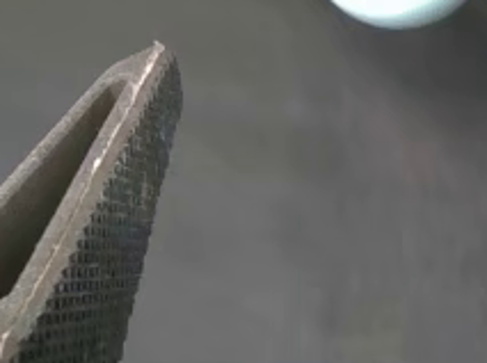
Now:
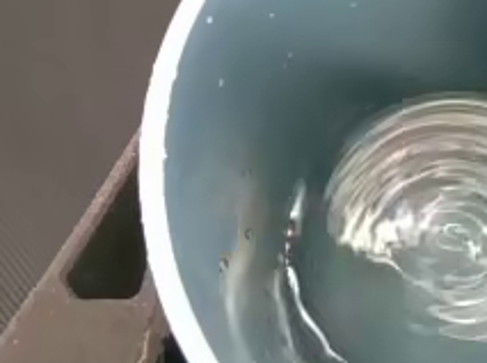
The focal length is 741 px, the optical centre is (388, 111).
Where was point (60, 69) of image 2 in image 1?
out of view
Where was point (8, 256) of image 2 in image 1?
out of view
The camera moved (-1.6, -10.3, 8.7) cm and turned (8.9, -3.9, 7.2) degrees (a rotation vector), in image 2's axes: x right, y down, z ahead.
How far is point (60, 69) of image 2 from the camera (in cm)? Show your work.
In image 1: out of view, so can't triangulate
Depth: about 22.5 cm
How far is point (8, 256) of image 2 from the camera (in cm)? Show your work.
In image 1: out of view, so can't triangulate
Depth: about 20.9 cm
